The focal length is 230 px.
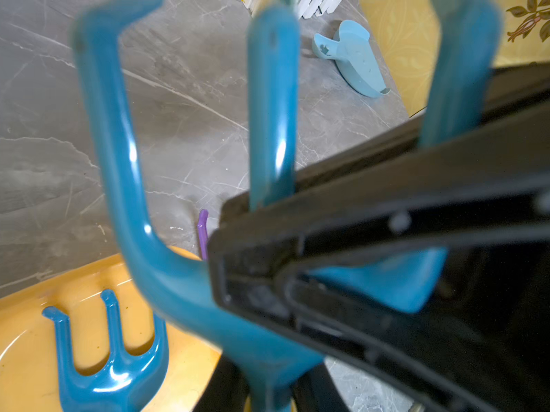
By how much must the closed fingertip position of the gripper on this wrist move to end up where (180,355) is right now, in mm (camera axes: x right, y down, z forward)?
(-80, 77, 109)

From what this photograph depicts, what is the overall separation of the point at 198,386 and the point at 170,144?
0.720 ft

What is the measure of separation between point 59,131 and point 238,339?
9.65 inches

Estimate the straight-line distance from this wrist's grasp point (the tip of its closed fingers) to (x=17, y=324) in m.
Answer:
0.19

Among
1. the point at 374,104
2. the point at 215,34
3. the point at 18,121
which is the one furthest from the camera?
the point at 374,104

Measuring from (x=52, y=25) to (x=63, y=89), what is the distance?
64mm

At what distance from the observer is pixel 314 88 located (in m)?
0.37

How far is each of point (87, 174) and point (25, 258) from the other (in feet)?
0.24

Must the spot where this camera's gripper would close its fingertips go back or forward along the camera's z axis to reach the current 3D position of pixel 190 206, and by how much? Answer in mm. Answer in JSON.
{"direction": "forward", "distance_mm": 141}

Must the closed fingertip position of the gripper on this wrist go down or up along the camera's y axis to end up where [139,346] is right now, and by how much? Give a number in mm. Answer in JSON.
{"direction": "down", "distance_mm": 63}

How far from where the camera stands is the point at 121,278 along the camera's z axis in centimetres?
19.4

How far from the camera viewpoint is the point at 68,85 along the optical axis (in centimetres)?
20.5

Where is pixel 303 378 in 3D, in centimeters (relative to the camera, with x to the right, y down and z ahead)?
(0.8, 4.5, 6.5)

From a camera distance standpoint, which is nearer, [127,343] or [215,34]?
[127,343]

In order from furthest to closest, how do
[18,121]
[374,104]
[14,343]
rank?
[374,104], [18,121], [14,343]

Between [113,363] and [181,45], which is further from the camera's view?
[181,45]

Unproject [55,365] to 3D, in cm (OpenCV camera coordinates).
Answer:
(-16.0, 10.9, 16.4)

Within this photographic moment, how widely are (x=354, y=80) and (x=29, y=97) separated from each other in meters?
0.43

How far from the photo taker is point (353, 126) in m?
0.40

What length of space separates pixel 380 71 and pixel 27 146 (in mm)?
562

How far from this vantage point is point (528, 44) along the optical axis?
0.39 meters

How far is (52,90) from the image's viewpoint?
0.650ft

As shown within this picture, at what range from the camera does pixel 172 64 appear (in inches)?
10.26

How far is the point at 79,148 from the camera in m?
0.20

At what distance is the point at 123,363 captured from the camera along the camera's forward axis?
182mm

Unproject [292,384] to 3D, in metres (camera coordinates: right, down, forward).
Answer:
(0.004, 0.044, 0.063)
